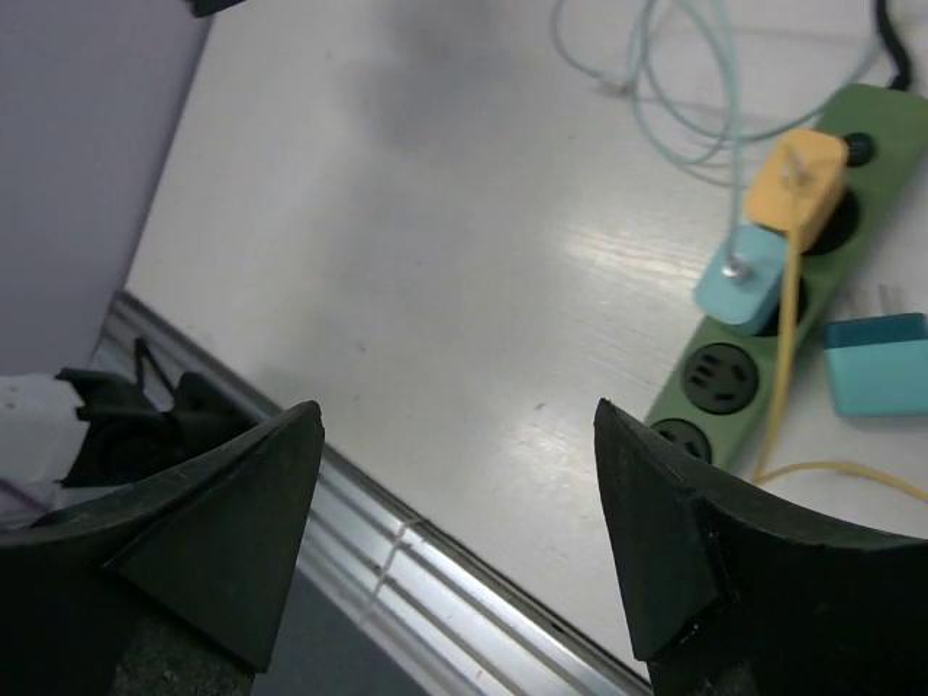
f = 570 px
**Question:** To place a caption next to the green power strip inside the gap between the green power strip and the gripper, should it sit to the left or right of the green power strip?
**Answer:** left

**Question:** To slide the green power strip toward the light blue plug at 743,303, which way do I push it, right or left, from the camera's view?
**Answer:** left

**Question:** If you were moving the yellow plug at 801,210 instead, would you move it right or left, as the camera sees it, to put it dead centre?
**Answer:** left

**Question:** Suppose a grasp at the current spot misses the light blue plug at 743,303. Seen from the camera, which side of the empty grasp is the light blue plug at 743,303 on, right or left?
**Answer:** right

